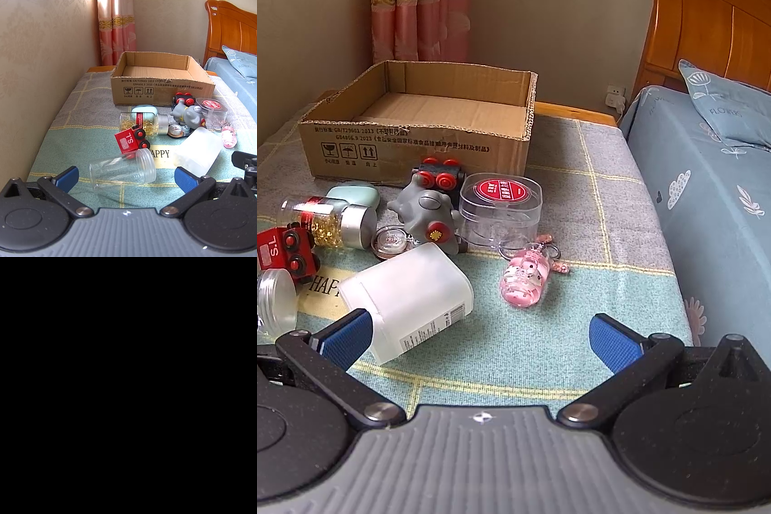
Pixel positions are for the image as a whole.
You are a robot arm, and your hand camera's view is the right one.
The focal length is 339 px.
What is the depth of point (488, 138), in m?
0.308
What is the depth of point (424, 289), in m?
0.228
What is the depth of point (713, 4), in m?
0.862
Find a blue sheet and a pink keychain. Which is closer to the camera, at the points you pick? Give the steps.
Blue sheet: at (743, 220), depth ≈ 55.2 cm
Pink keychain: at (528, 279), depth ≈ 25.6 cm
Compare the depths: 25.6 < 55.2
Closer: pink keychain
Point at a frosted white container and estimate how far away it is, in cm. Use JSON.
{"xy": [408, 297], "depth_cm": 22.1}
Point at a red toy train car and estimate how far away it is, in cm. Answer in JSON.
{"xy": [285, 251], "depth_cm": 25.0}
